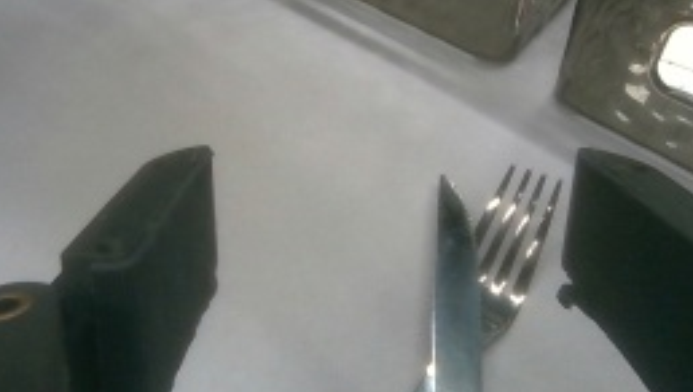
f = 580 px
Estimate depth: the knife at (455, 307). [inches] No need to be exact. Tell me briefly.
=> 7 inches, roughly.
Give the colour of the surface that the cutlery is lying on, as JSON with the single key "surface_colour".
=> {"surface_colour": "white"}
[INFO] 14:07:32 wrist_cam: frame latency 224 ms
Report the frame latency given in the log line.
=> 224 ms
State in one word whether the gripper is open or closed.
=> Open
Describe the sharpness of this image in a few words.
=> Slightly blurry and grainy
